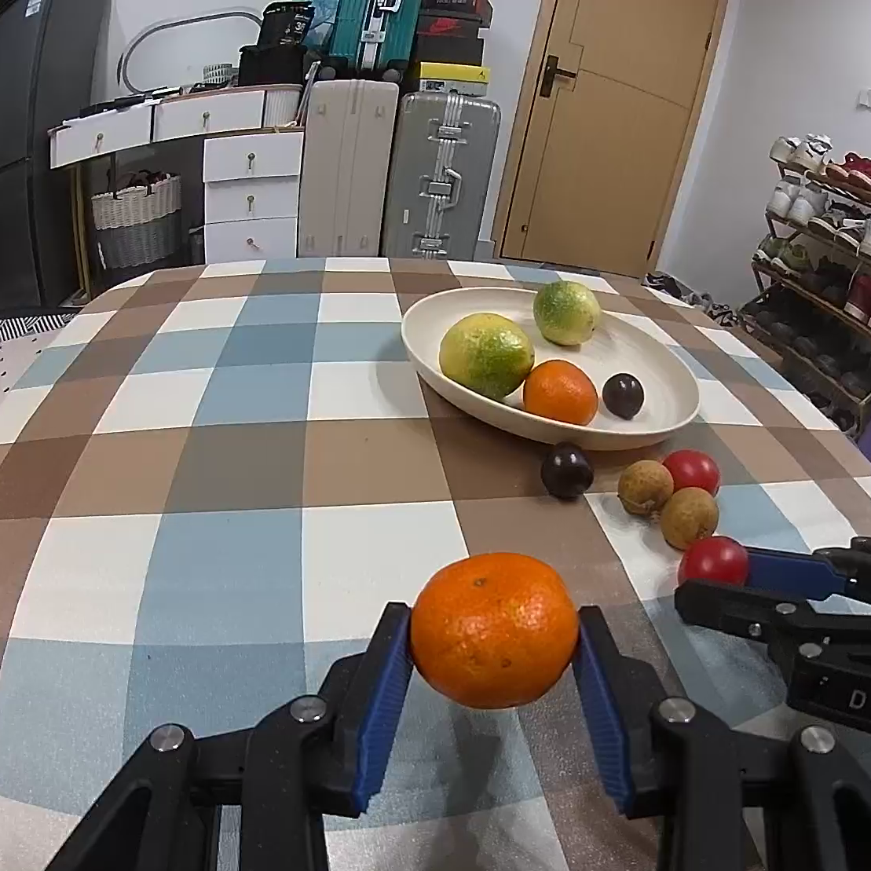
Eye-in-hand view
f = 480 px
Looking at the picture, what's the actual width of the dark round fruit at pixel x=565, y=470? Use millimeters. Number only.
23
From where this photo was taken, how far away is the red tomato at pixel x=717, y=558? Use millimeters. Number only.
180
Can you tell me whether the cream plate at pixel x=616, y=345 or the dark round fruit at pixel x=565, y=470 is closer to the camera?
dark round fruit
